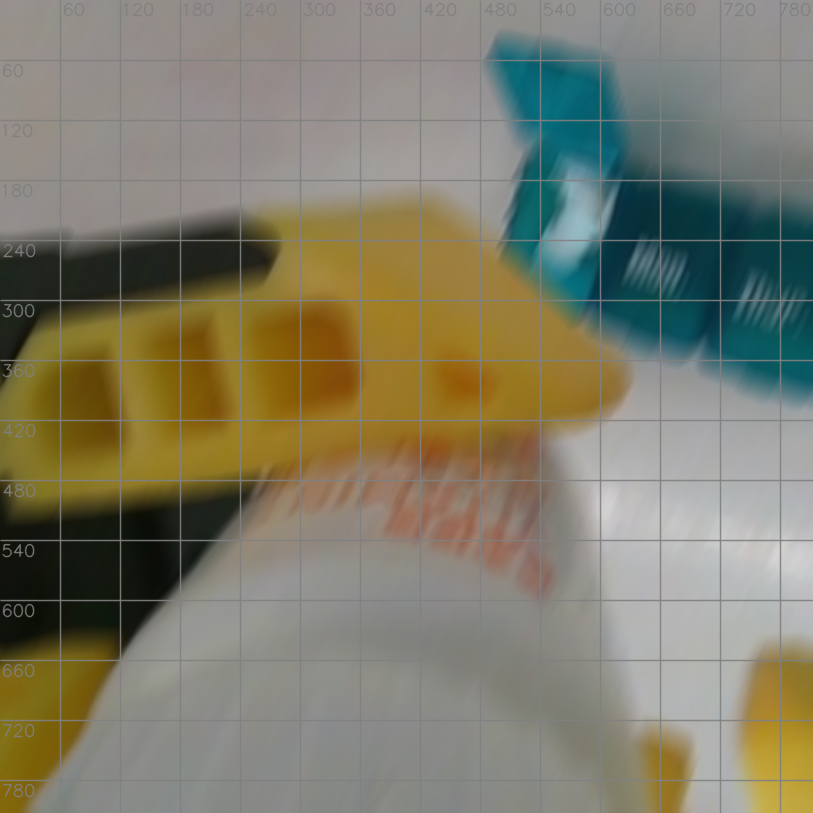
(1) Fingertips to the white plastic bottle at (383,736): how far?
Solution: 48 mm
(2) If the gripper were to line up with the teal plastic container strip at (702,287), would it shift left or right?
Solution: right
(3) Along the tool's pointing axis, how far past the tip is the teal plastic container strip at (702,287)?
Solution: 131 mm
